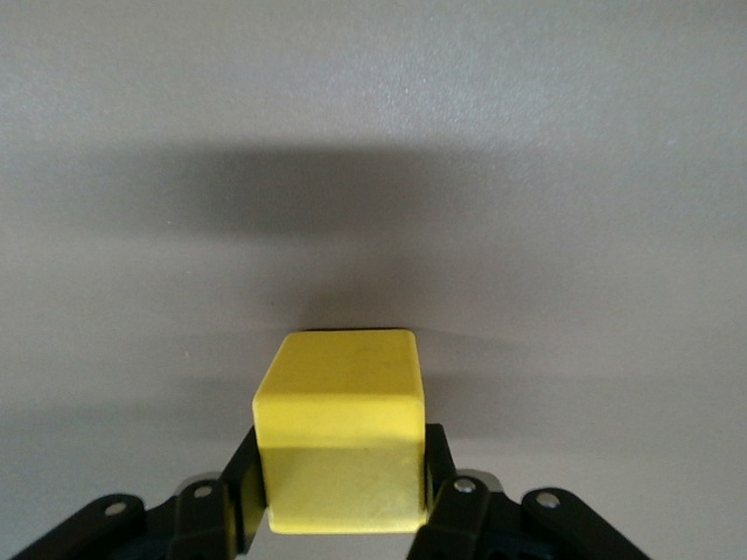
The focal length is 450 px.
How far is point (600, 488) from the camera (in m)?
0.192
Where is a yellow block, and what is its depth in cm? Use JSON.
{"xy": [339, 407], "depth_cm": 12.9}
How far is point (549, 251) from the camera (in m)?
0.164
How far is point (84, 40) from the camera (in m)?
0.149
